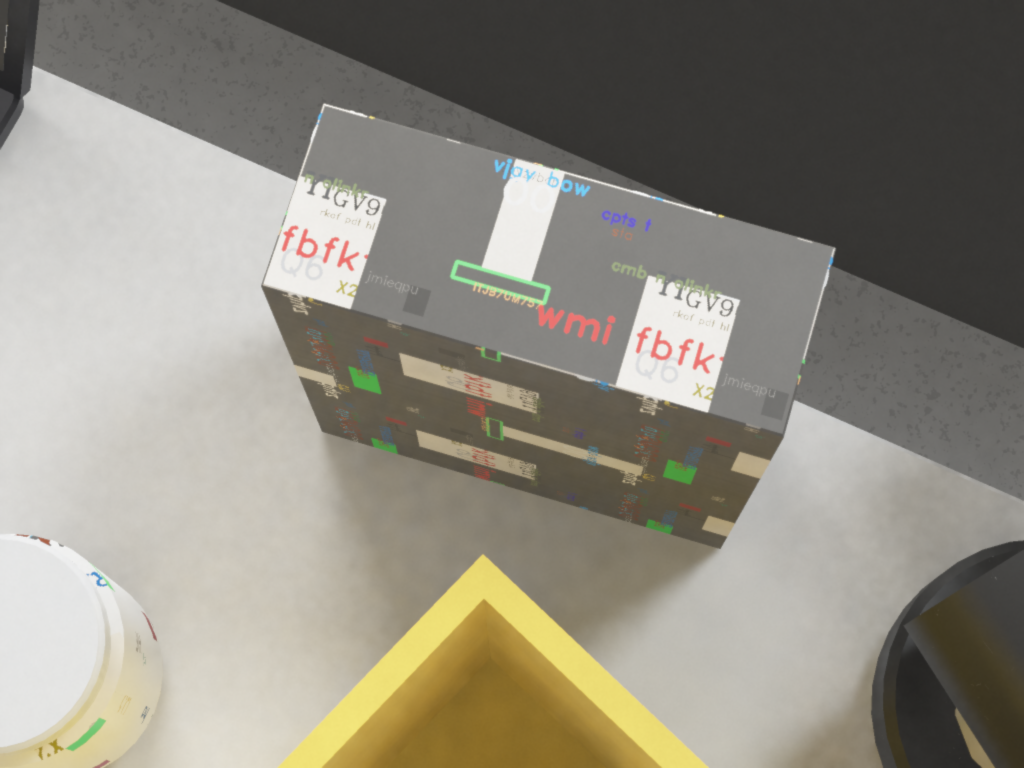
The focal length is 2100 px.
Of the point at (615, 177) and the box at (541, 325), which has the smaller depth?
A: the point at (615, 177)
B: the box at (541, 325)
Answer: B: the box at (541, 325)
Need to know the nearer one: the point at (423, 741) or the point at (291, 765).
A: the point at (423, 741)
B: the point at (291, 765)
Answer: B: the point at (291, 765)
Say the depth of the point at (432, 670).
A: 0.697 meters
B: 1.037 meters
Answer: A: 0.697 meters
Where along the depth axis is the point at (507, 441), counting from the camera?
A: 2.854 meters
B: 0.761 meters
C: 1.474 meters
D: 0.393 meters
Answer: B: 0.761 meters
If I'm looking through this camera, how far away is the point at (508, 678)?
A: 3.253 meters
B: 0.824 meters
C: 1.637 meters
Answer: B: 0.824 meters
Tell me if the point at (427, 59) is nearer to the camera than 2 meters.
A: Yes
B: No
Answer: A: Yes
